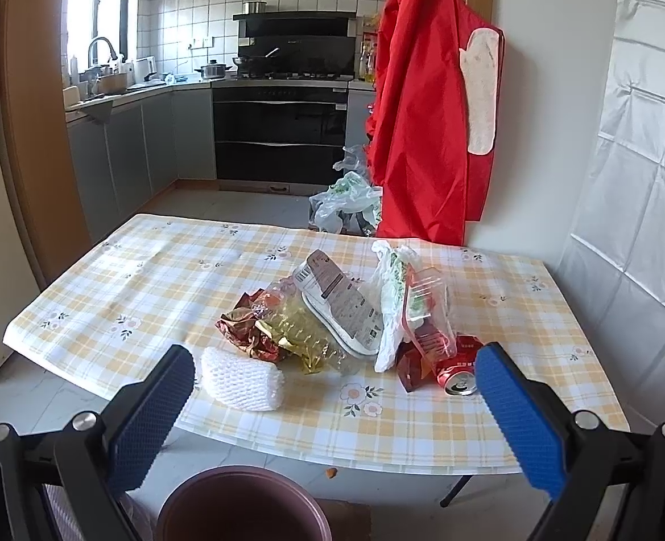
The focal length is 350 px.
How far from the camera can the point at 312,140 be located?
6.966 ft

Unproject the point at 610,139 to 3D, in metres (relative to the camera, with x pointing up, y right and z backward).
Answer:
(0.305, 0.677, -0.607)

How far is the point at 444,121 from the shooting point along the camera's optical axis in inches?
26.94

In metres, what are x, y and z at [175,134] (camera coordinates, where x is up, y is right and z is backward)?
(0.939, -1.106, -2.148)

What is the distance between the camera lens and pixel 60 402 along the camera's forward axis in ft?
2.845

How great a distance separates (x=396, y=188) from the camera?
79.9cm

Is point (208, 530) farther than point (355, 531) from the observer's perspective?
No

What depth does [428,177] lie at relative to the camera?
0.765 m

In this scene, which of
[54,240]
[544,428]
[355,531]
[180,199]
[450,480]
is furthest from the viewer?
[180,199]

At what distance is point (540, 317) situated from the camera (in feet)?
2.103

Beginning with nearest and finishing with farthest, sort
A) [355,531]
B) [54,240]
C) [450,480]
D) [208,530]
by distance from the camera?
[208,530] → [355,531] → [450,480] → [54,240]

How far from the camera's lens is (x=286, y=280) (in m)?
0.558

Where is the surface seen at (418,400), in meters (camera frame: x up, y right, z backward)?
(-0.194, 0.128, -0.488)

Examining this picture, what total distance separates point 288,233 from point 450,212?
0.407 metres

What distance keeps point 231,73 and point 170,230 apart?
1942 millimetres

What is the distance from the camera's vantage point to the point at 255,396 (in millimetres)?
438

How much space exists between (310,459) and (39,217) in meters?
1.386

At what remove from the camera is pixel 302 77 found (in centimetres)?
196.4

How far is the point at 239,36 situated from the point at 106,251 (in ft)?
7.124

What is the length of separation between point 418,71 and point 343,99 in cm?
143.6

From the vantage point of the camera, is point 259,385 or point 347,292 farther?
point 347,292

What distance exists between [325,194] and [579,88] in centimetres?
120.3

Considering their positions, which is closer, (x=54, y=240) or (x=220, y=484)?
(x=220, y=484)
